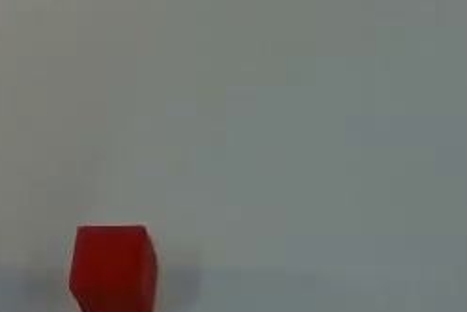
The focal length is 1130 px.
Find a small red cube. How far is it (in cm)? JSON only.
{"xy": [114, 266], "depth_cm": 46.2}
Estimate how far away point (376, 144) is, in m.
0.53
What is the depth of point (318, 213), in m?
0.51
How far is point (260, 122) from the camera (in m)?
0.54
